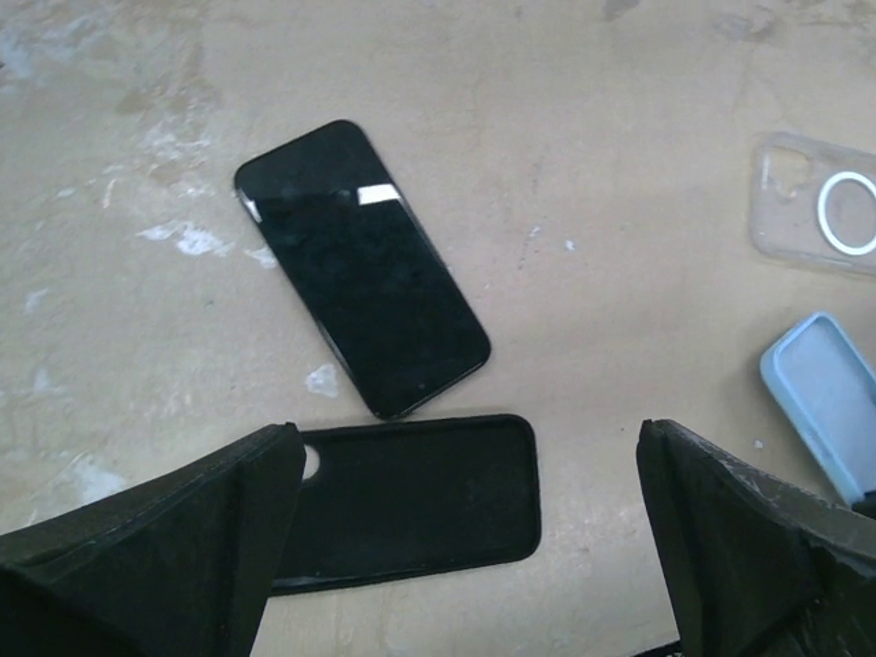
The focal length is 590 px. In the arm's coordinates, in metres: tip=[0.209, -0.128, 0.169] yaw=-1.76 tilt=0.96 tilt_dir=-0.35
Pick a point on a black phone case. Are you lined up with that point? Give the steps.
Black phone case: pixel (419, 496)
Where the gripper would land if it went straight down: (414, 417)
Error right in the picture ≈ 0.003 m
Error up in the picture ≈ -0.039 m
Picture right, in the arm's axes = (cos(yaw), sin(yaw)) = (cos(-1.76), sin(-1.76)) = (-0.188, -0.982)
Picture up, in the arm's axes = (-sin(yaw), cos(yaw)) = (0.982, -0.188)
Move = error right × picture right + error up × picture up = 0.003 × (-0.188, -0.982) + (-0.039) × (0.982, -0.188) = (-0.039, 0.004) m
New position = tip + move = (0.209, -0.128) + (-0.039, 0.004) = (0.170, -0.124) m
Length of the move = √((-0.039)² + 0.004²) = 0.039 m
Lined up (within 0.02 m)? 0.039 ≥ 0.02, so no
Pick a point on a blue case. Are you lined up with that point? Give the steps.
Blue case: pixel (858, 434)
Where the gripper would land if it went straight down: (414, 417)
Error right in the picture ≈ 0.263 m
Error up in the picture ≈ -0.010 m
Picture right, in the arm's axes = (cos(yaw), sin(yaw)) = (cos(-1.76), sin(-1.76)) = (-0.188, -0.982)
Picture up, in the arm's axes = (-sin(yaw), cos(yaw)) = (0.982, -0.188)
Move = error right × picture right + error up × picture up = 0.263 × (-0.188, -0.982) + (-0.010) × (0.982, -0.188) = (-0.059, -0.256) m
New position = tip + move = (0.209, -0.128) + (-0.059, -0.256) = (0.150, -0.384) m
Length of the move = √((-0.059)² + (-0.256)²) = 0.263 m
Lined up (within 0.02 m)? 0.263 ≥ 0.02, so no
